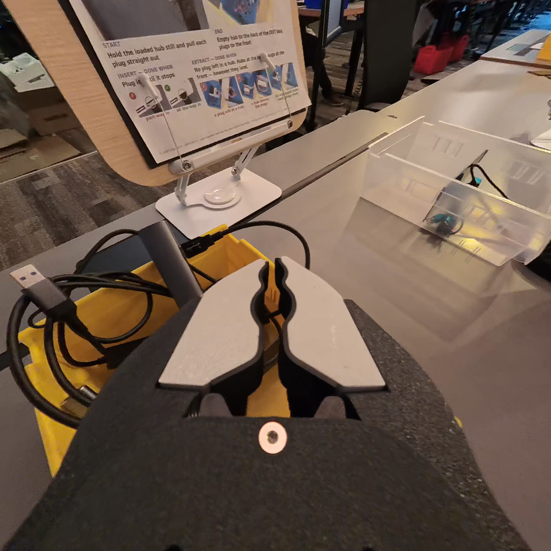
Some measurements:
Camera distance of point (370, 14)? 0.997 m
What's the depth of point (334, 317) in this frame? 0.086 m
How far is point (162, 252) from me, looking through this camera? 0.226 m
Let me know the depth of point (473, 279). 0.360 m
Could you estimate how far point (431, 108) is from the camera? 0.882 m
